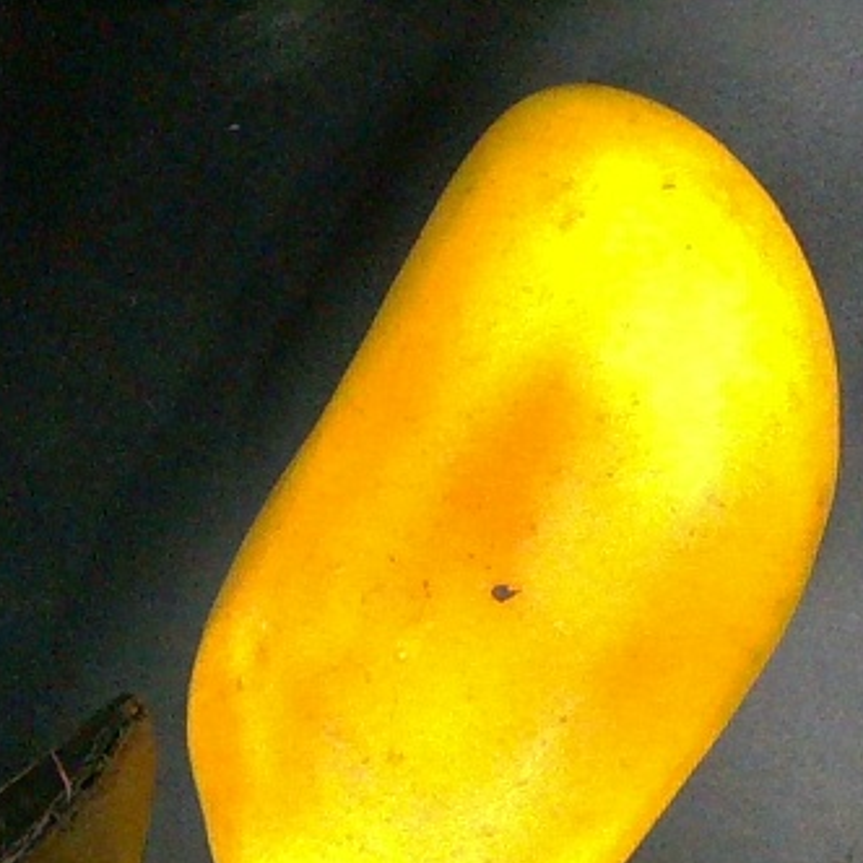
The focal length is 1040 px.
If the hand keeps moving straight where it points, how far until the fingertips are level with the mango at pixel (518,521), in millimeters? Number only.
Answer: 15
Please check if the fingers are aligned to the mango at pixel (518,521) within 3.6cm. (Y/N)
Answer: Y
